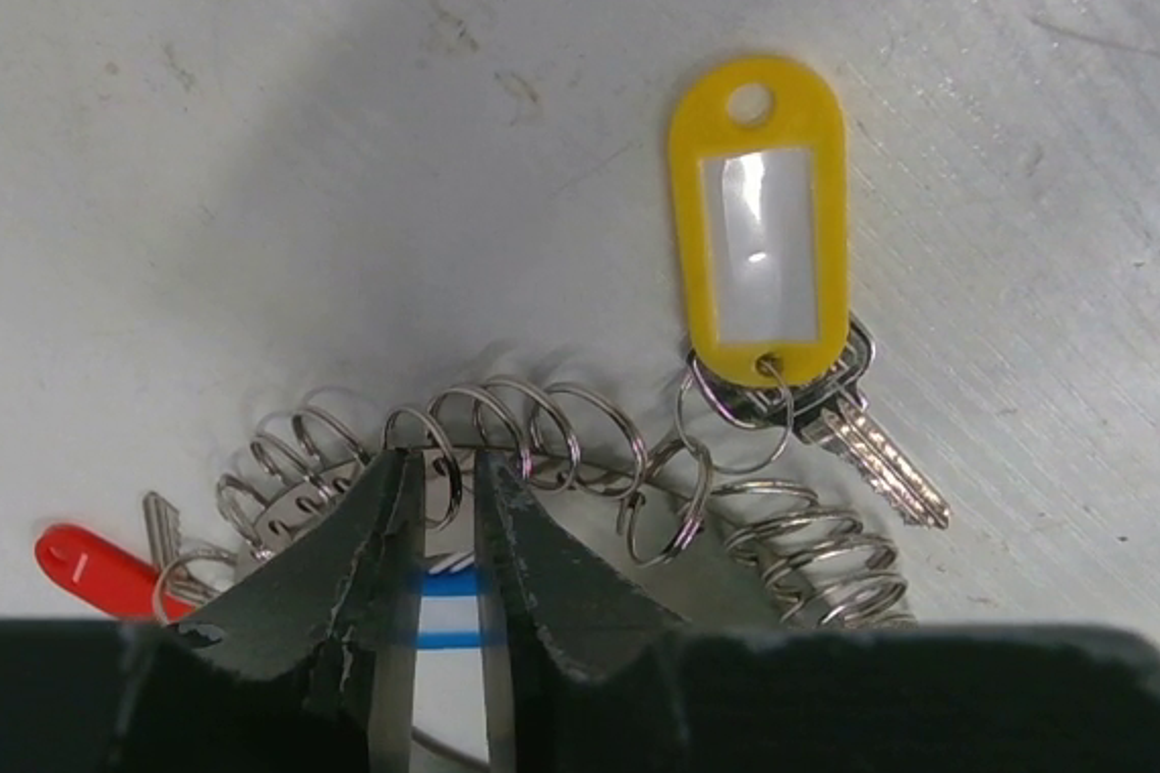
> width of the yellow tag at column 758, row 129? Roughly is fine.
around 22 mm
